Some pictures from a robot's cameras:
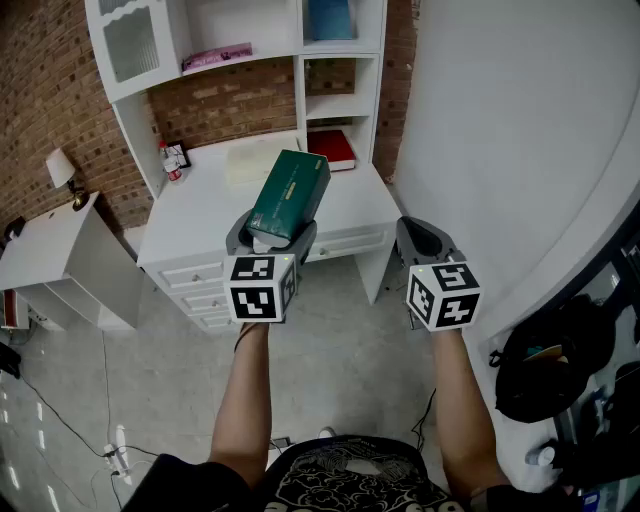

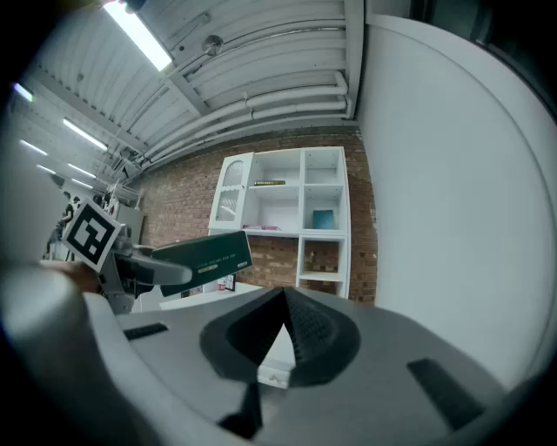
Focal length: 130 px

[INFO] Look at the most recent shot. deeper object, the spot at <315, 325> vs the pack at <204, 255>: the pack at <204, 255>
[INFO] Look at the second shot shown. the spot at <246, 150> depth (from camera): 148.5 cm
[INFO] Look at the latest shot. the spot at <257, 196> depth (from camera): 109.5 cm
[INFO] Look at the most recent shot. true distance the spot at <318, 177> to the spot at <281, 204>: 40.2 cm
